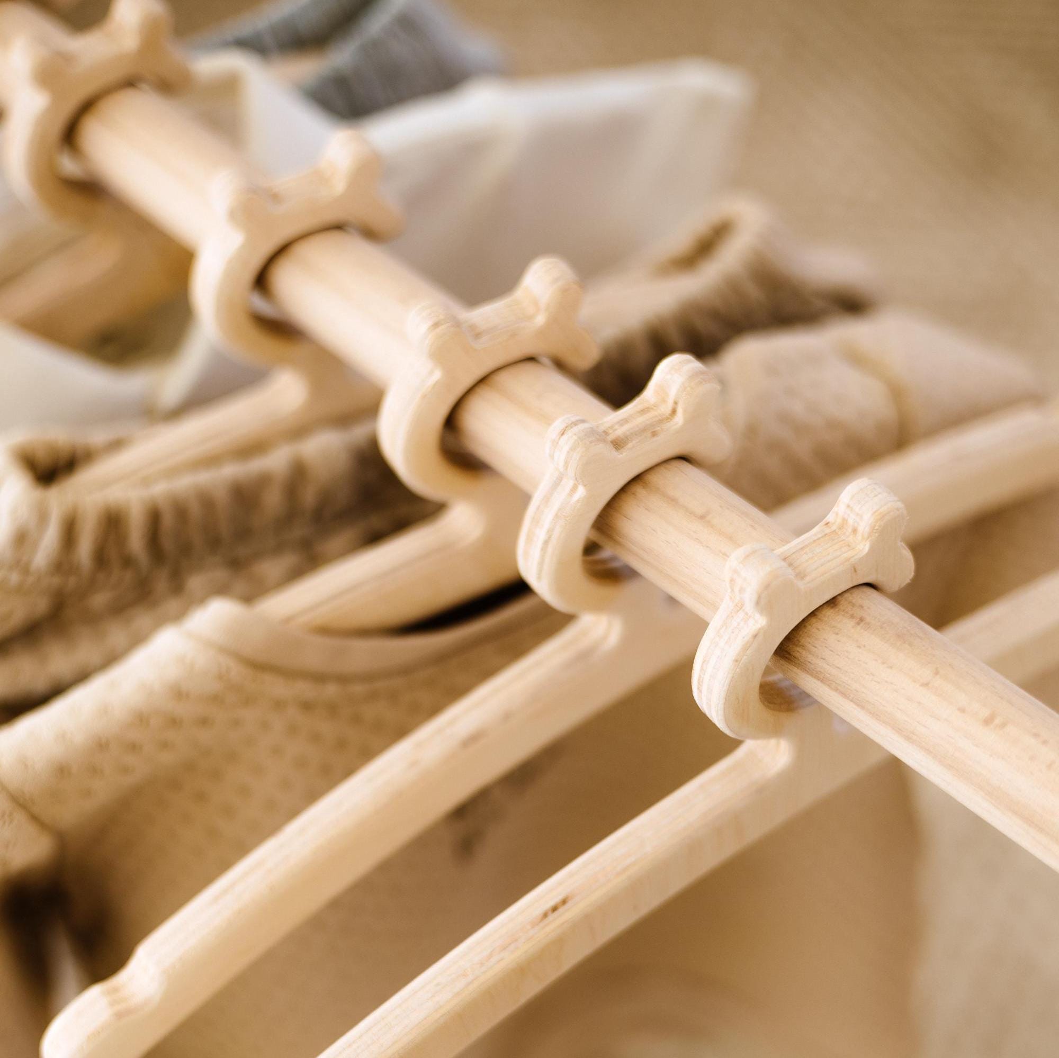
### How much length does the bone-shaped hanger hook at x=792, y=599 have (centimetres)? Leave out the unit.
6.6

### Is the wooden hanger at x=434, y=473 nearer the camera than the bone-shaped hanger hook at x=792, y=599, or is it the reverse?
bone-shaped hanger hook

